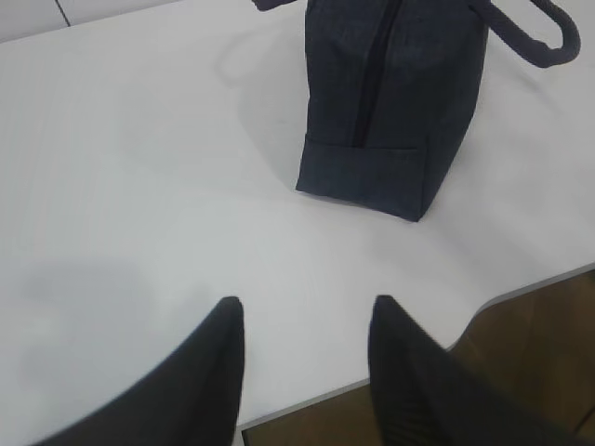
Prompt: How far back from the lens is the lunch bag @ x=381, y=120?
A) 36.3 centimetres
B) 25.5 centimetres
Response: A

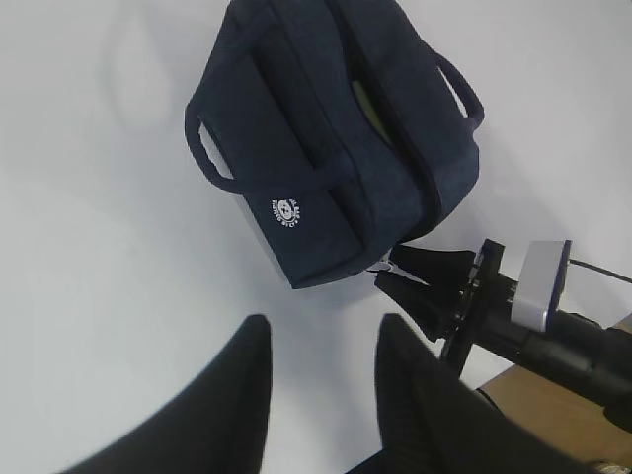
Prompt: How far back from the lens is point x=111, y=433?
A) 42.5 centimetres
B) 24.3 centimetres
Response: A

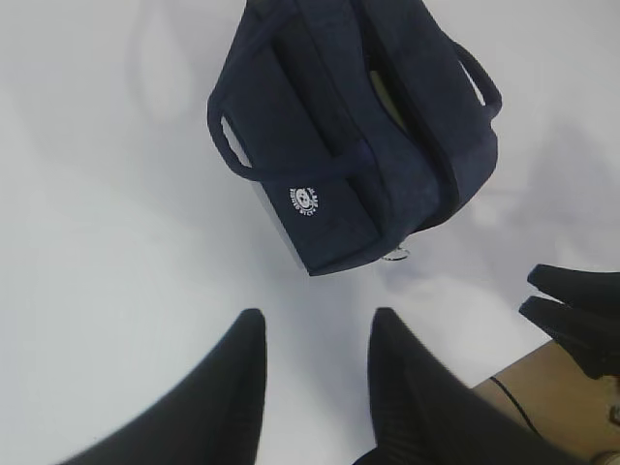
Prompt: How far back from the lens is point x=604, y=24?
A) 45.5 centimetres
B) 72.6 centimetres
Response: B

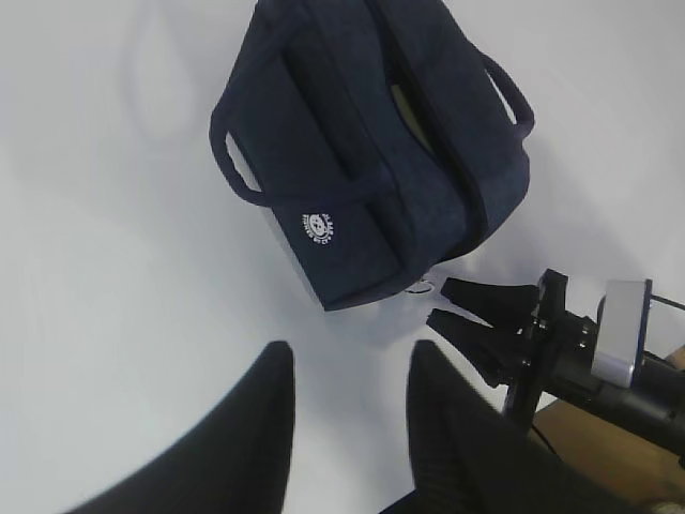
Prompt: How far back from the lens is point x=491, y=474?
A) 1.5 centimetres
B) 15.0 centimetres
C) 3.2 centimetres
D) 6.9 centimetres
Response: D

